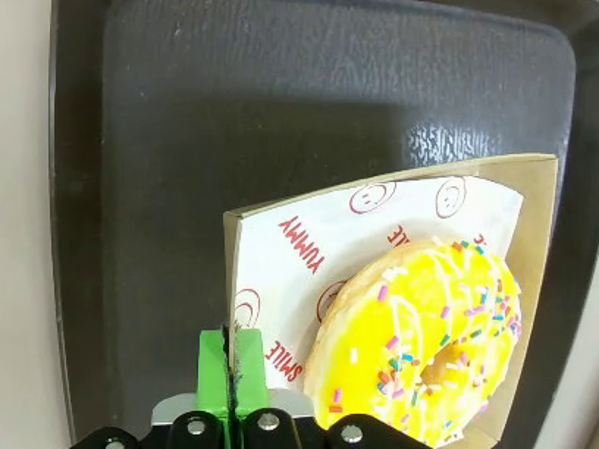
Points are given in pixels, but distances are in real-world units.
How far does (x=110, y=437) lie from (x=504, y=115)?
0.805 feet

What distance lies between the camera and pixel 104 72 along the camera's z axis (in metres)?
0.23

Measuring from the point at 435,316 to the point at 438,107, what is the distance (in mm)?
127

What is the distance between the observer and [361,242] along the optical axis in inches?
6.78

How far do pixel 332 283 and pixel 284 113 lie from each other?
4.22 inches

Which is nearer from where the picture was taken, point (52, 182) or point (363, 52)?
point (52, 182)

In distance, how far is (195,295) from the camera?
0.888ft

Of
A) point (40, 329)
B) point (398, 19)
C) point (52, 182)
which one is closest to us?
point (52, 182)

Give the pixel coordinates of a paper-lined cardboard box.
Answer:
(284, 242)

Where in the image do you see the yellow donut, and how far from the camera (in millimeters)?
[423,339], 172 millimeters

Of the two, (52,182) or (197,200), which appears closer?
(52,182)

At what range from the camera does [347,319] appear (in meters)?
0.17

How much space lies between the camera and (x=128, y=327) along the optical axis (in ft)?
0.89

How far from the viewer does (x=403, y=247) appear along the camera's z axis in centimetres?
17.6

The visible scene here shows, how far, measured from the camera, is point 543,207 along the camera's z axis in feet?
0.66

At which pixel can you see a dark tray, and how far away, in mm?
(219, 75), 241 mm

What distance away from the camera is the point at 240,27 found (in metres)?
0.24

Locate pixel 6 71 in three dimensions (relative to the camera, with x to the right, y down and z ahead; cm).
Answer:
(-14.4, -7.6, 22.8)

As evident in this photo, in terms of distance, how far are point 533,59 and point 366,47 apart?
0.10 meters

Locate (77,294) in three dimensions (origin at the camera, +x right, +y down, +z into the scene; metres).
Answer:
(-0.109, 0.036, 0.246)
